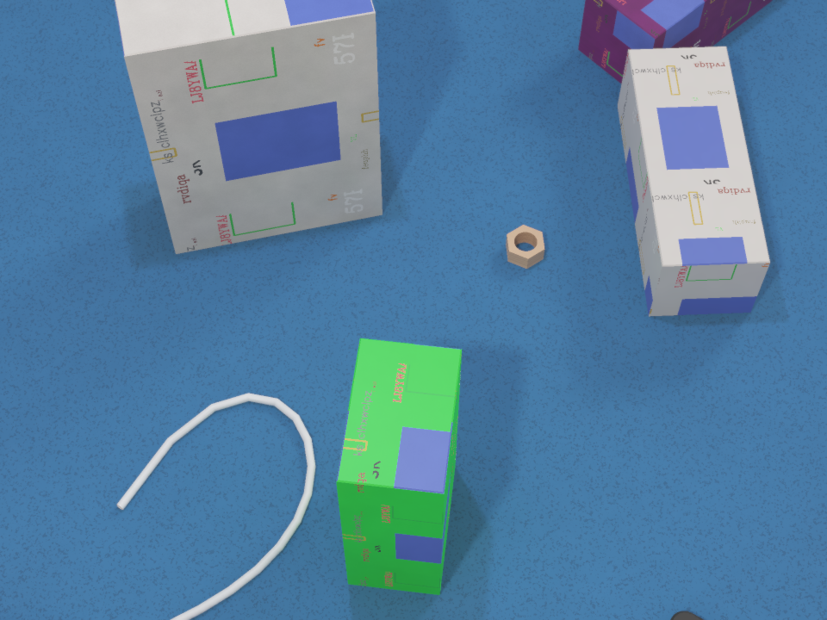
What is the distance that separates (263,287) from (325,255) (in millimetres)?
51

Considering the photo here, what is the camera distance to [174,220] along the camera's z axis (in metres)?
1.005

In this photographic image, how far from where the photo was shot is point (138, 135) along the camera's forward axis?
1096 mm

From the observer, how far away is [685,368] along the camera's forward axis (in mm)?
992

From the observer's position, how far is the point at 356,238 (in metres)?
1.047

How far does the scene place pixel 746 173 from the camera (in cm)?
99.5

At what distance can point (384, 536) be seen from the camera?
83.3 centimetres

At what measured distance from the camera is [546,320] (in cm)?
101.1

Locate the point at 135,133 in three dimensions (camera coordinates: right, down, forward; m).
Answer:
(-0.213, -0.136, 1.097)

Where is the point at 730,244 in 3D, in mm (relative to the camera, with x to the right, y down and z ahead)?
(213, -44, 964)

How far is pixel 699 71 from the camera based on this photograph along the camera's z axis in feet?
3.420

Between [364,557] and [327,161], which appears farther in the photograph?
[327,161]

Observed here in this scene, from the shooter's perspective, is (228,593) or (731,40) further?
(731,40)

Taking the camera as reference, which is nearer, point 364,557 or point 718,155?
point 364,557

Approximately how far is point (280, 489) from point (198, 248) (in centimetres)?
20.1

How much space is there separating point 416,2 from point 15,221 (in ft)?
1.203

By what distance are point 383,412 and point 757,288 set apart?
325 mm
